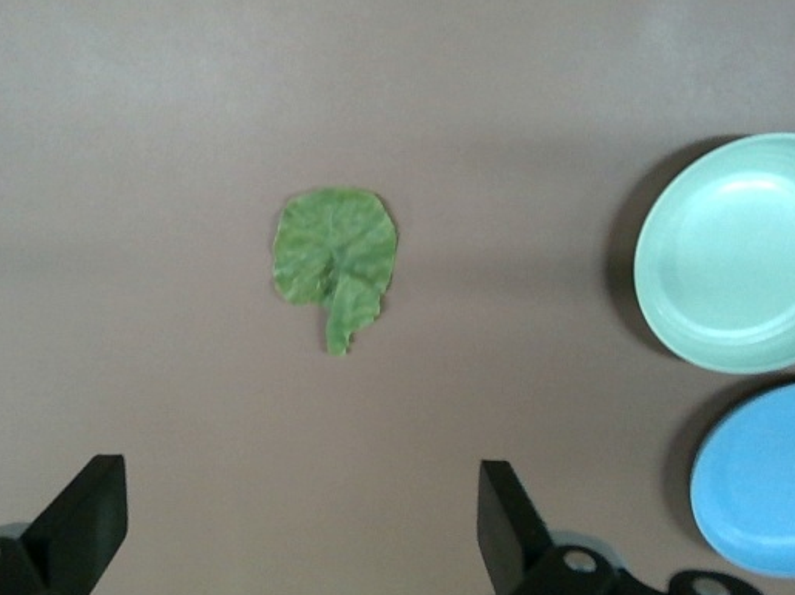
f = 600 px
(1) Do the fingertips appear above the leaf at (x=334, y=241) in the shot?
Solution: nope
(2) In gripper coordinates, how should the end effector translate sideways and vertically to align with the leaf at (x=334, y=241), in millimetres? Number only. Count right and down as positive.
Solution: [4, -51]
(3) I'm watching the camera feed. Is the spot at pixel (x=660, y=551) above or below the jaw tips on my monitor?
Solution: below
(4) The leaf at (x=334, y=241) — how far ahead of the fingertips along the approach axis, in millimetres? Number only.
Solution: 352
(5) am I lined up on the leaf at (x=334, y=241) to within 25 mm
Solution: nope
